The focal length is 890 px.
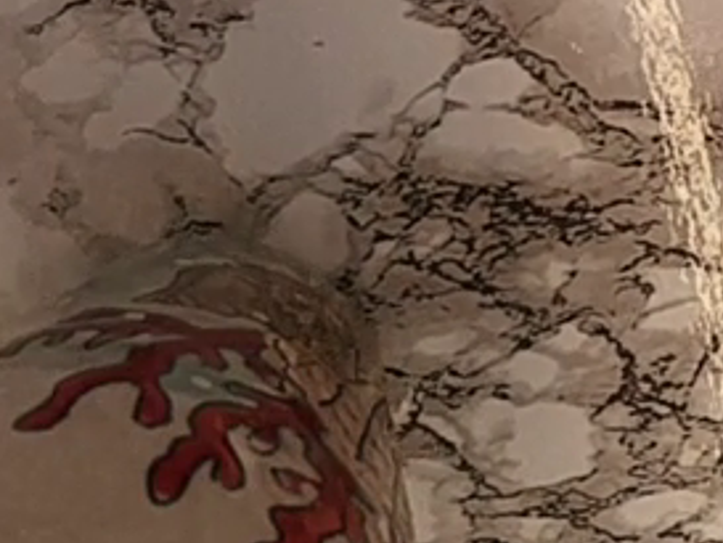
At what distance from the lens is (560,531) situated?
0.661 ft

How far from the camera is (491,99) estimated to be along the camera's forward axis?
7.23 inches

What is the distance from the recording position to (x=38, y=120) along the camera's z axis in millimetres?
206

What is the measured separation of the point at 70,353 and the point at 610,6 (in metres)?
0.128

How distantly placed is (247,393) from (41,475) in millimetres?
35

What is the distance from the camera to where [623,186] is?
0.182 m

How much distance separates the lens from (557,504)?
200 mm

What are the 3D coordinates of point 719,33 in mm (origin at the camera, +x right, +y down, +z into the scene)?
(74, -49, 171)

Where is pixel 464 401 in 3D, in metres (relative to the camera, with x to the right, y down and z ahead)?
(0.023, 0.029, 0.199)

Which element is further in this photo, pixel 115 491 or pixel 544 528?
pixel 544 528

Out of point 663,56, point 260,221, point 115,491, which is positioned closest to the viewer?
point 115,491

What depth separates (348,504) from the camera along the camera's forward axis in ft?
0.342

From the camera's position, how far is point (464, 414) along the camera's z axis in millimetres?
200

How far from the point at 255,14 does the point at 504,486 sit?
12.1cm

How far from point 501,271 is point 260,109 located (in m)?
0.063

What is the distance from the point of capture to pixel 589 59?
0.178m

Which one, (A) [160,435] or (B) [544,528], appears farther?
(B) [544,528]

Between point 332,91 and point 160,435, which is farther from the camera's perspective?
point 332,91

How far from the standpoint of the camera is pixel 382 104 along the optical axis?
0.189 m

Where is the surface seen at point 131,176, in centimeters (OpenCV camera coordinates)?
(-5.4, -2.2, 20.4)

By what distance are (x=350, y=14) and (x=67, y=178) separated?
0.259 feet

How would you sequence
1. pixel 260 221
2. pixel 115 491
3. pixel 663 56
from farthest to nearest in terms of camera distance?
pixel 260 221, pixel 663 56, pixel 115 491
